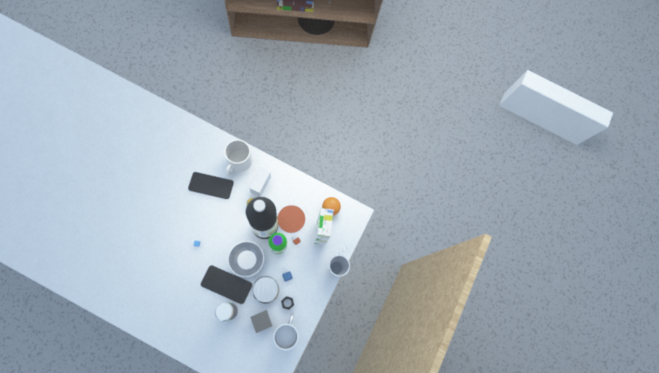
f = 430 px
- Would you say the box at (323,226) sits under 0.73 m away from the camera? Return a boolean.
- False
- How much distance separates the camera from the bowl at (245,259) in m? Reply in plain English.
- It's about 1.40 m away.
- Along the viewing direction, how far away is the phone at (226,284) in m? Reply in plain English.
- Looks like 1.37 m.
- Estimate depth: the cube at (261,321). In m, please. Reply in plain English.
- The camera is 1.31 m from the cube at (261,321).
- Of pixel (467,110) and pixel (226,305), which one is farther from the camera? Reply in plain English.
- Pixel (467,110) is the farther one.
- At what distance from the camera does pixel (263,181) appear in m? Reply in plain English.
- Approximately 1.42 m.
